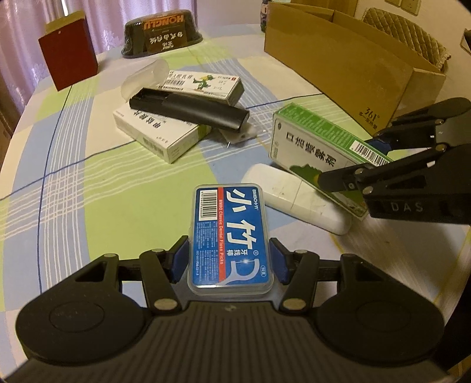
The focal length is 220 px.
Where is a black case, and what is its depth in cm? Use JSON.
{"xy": [188, 110], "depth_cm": 23.5}
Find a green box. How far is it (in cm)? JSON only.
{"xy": [312, 138], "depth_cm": 16.5}
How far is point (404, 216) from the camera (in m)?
0.09
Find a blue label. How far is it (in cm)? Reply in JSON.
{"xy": [230, 236], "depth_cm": 14.0}
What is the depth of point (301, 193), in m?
0.20
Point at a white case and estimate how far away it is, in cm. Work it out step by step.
Position in the image: (294, 197)
Endpoints: (290, 216), (305, 181)
Span in the image = sqrt((305 - 290)**2 + (216 - 181)**2) = 38 px
Physical span ~ 3.6 cm
Distance from the camera = focal length * physical span / span in the image = 220 * 3.6 / 38 = 20.8 cm
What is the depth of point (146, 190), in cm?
21.3
